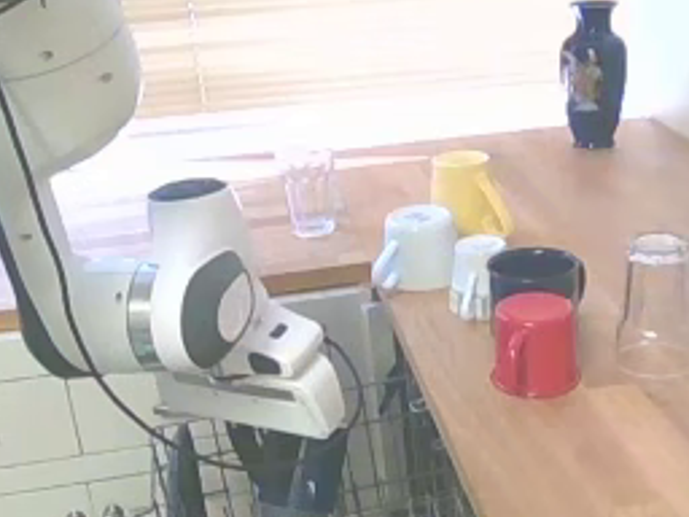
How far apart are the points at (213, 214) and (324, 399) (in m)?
0.204
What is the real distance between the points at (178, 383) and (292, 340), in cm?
15.0
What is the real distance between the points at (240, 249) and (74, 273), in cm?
14.0
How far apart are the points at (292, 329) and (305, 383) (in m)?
0.053
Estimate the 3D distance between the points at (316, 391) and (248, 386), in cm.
7.6
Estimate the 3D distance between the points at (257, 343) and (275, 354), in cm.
2.2
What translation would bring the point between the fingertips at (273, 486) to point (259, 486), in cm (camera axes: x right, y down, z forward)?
-1.2, -0.2, -0.9
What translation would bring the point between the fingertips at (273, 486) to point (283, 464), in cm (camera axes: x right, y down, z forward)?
1.4, -2.5, -1.8
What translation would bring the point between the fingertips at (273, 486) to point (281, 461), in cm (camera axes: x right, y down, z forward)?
1.2, -2.9, -2.6
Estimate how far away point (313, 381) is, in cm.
97.0
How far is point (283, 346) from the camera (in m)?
0.960
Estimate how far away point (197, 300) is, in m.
0.846
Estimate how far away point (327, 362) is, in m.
0.991
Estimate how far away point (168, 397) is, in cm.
105.9
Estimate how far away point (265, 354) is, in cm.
95.0
